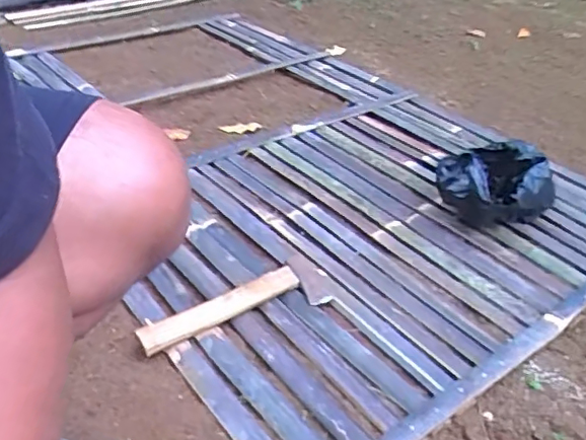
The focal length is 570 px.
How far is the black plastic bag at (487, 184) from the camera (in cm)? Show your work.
Edges: (436, 184), (554, 184)
Physical size: about 19.9 cm
Size in pixels = 554 - 436 = 118 px
Distance = focal length * physical size / size in pixels = 570 * 19.9 / 118 = 96.1 cm
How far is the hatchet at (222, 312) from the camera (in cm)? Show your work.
Edges: (135, 334), (323, 275)
Physical size: about 27.2 cm
Size in pixels = sqrt((323 - 135)^2 + (334 - 275)^2) = 197 px
Distance = focal length * physical size / size in pixels = 570 * 27.2 / 197 = 78.7 cm
